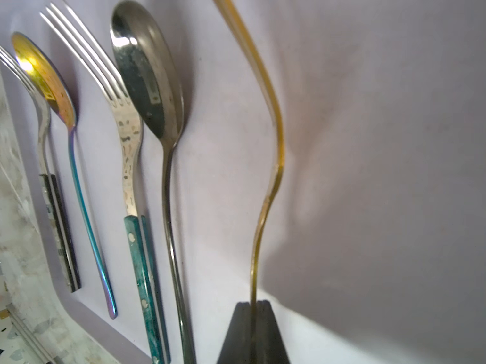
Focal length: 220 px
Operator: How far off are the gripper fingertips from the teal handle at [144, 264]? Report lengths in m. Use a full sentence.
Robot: Measured from the fingertips, the teal handle at [144, 264] is 0.084 meters away.
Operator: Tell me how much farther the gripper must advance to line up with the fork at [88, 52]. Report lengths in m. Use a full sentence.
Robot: Depth-wise, along the approach, the fork at [88, 52] lies in front of the fingers by 0.084 meters.
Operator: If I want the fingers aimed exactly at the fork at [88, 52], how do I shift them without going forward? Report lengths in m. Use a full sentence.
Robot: For the TCP to aim directly at the fork at [88, 52], the required in-plane correction is 0.099 meters left and 0.099 meters up.
